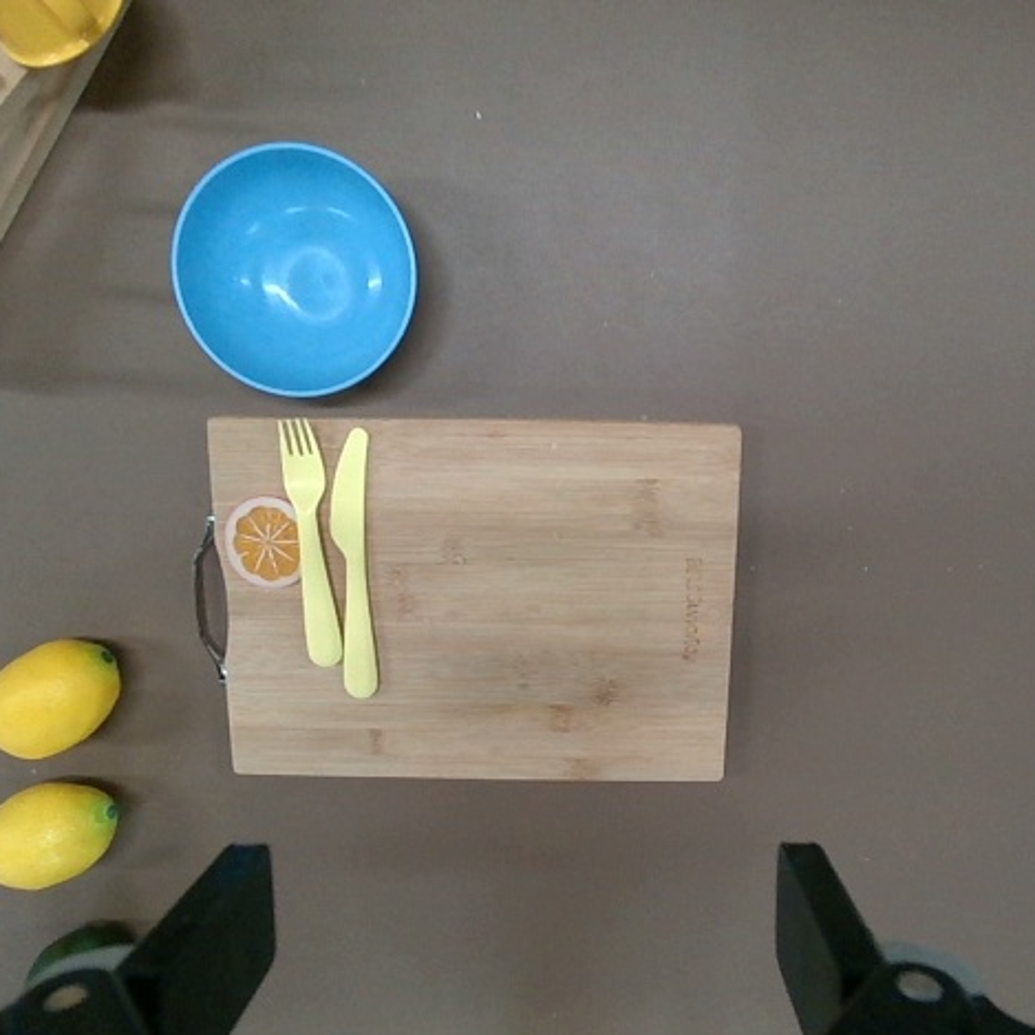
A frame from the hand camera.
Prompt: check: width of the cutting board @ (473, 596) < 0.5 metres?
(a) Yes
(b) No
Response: (a) Yes

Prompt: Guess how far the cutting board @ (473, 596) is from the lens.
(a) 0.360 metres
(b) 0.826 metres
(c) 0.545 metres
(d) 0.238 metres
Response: (c) 0.545 metres

